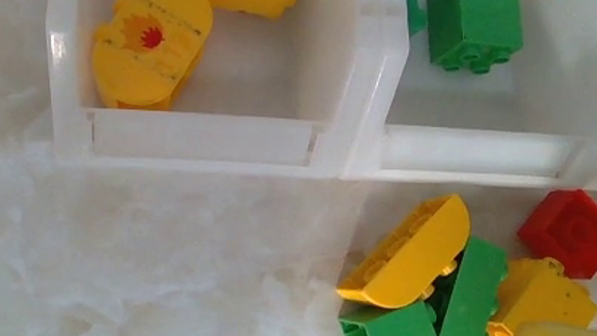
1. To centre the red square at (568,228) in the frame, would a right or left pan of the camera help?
right
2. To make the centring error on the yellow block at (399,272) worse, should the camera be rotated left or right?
left
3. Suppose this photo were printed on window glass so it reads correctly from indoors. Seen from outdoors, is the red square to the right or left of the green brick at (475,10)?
left
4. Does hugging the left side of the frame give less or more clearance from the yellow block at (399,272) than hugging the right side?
more
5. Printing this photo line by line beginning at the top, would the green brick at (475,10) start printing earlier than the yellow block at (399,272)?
yes
